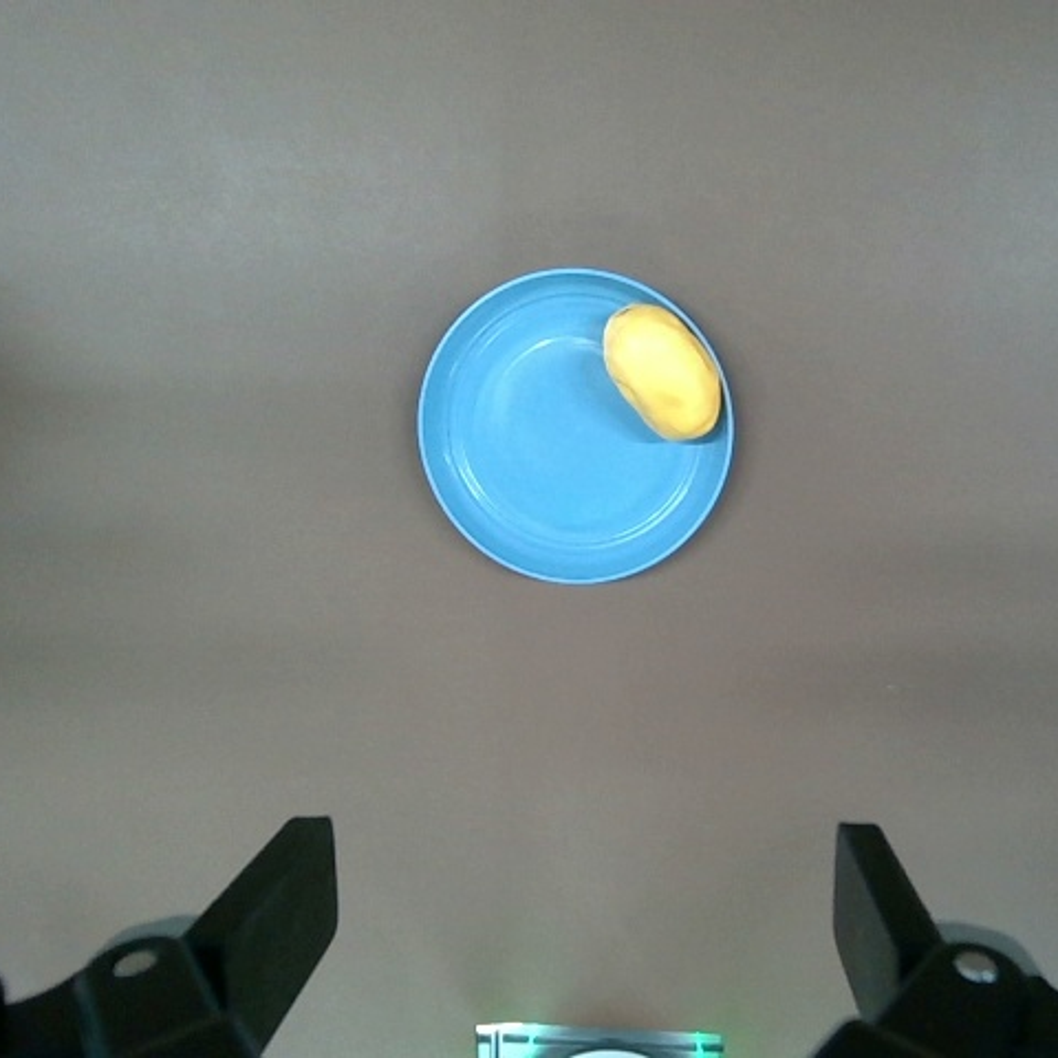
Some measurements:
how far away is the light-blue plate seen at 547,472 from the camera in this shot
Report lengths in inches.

22.2 in.

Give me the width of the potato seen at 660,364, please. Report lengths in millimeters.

54 mm.

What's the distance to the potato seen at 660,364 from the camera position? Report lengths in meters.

0.496 m.

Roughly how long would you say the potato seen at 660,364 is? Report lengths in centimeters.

8.9 cm.

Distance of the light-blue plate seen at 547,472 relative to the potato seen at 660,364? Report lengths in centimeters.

11.6 cm.

